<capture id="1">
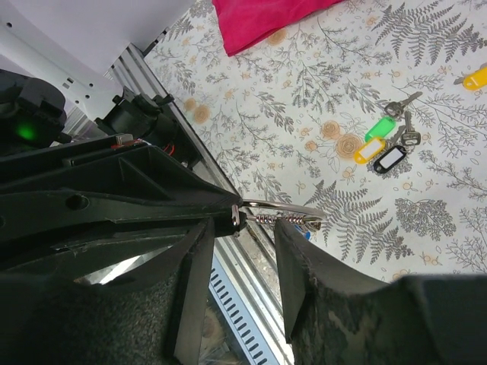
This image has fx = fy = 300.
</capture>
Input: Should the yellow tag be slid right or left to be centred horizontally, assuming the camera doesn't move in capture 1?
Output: Left.
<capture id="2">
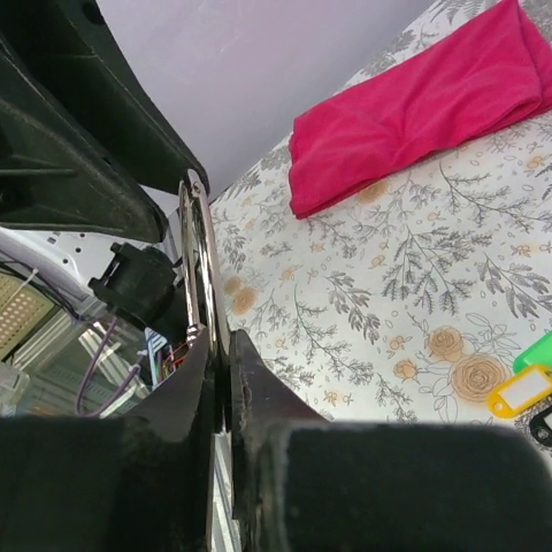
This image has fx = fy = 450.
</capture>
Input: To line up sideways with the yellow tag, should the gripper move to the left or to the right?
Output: Right.
